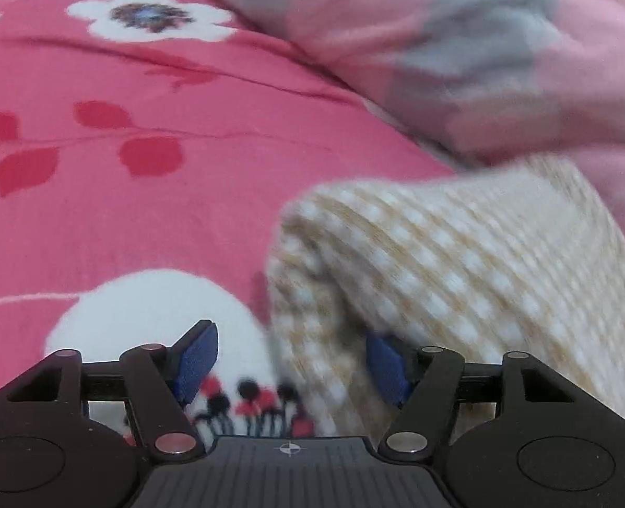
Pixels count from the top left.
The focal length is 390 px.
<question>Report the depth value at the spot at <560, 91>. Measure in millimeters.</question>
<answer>305</answer>
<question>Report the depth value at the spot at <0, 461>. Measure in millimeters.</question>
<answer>44</answer>
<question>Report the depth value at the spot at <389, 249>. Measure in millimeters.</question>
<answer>132</answer>
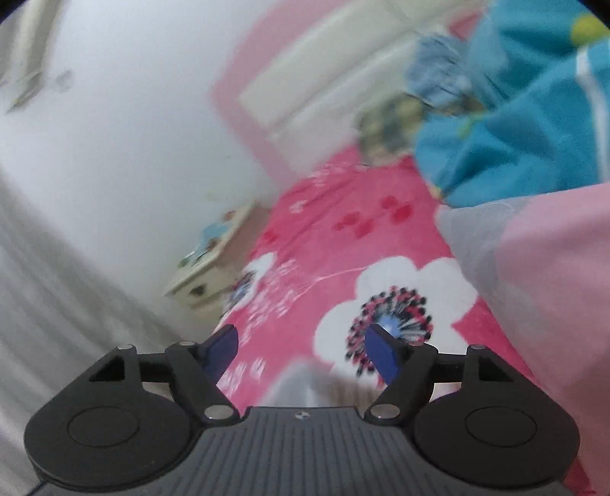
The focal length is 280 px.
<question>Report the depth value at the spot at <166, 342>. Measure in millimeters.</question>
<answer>1292</answer>
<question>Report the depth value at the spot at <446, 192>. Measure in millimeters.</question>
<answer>225</answer>
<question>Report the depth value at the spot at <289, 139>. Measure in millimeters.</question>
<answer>935</answer>
